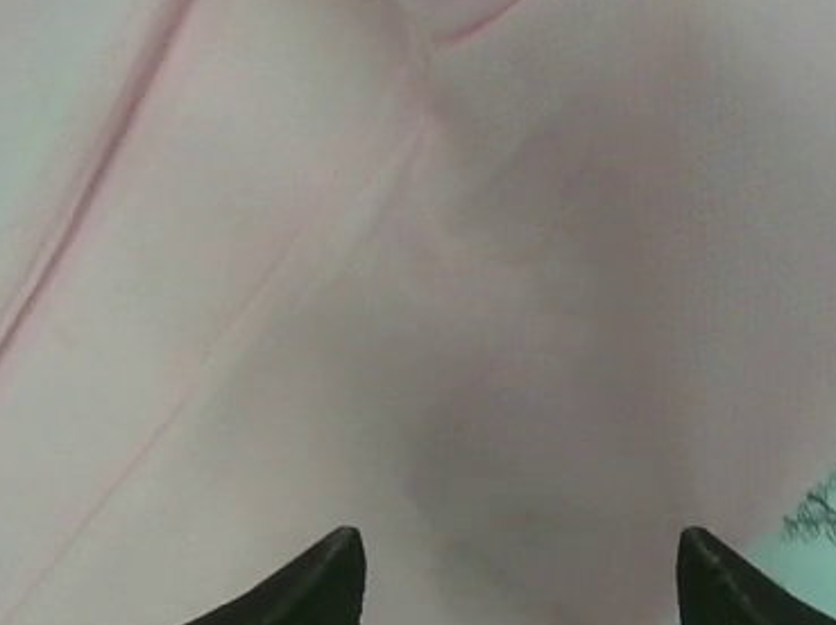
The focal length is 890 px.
Compared with the fingertips, the pink cloth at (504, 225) sits off to the side by 0.1 in to the left.
Depth-wise, along the approach, the pink cloth lies in front of the fingers by 1.8 in.
